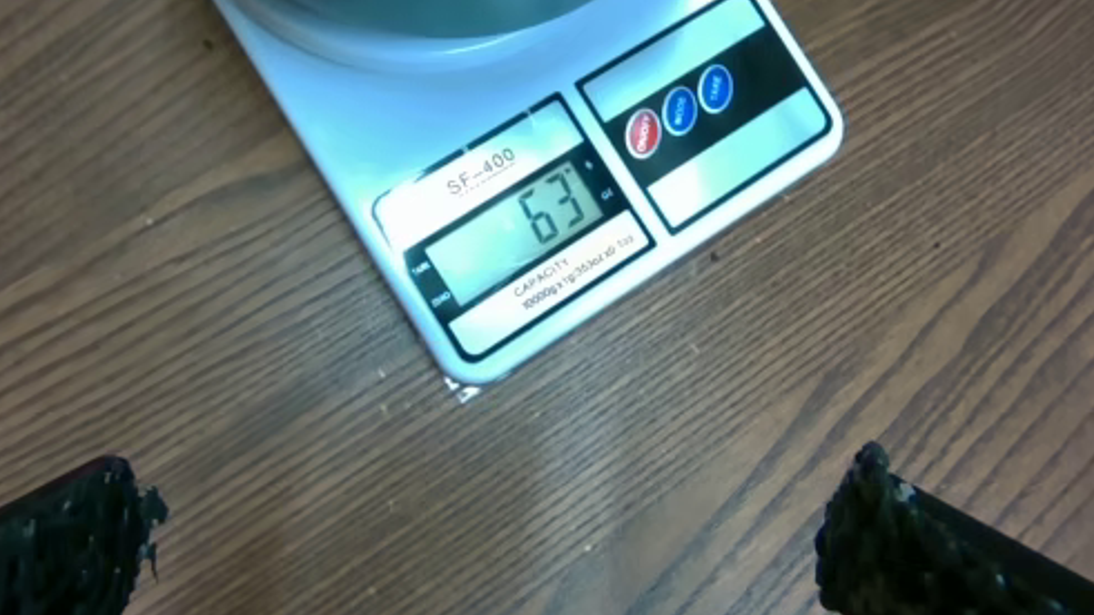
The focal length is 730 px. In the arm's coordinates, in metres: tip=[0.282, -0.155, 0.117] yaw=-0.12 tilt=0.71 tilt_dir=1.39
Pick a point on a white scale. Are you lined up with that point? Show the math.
White scale: at (538, 154)
Where the gripper would land, going straight down: (471, 462)
Offset right in the image ~ 0.017 m
Offset up in the image ~ 0.091 m
Image right, in the arm's axes = (cos(yaw), sin(yaw)) = (cos(-0.12), sin(-0.12)) = (0.993, -0.120)
Image up, in the arm's axes = (-sin(yaw), cos(yaw)) = (0.120, 0.993)
Move = offset right * image right + offset up * image up = 0.017 * (0.993, -0.120) + 0.091 * (0.120, 0.993) = (0.028, 0.088) m
Goal = tip + move = (0.282, -0.155) + (0.028, 0.088) = (0.310, -0.067) m
Distance to move = sqrt(0.028**2 + 0.088**2) = 0.092 m
Lined up (within 0.02 m)? 0.092 >= 0.02, so no
